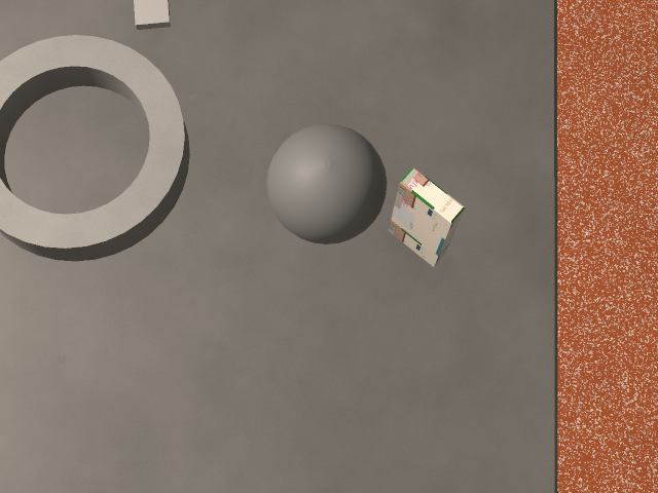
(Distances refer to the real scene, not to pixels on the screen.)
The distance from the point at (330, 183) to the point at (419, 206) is 4.3 centimeters.
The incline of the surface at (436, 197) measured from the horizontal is 0°.
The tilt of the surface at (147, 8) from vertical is 90°.
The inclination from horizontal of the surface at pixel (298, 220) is 65°.
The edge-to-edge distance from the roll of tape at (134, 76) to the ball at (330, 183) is 4.2 centimeters.
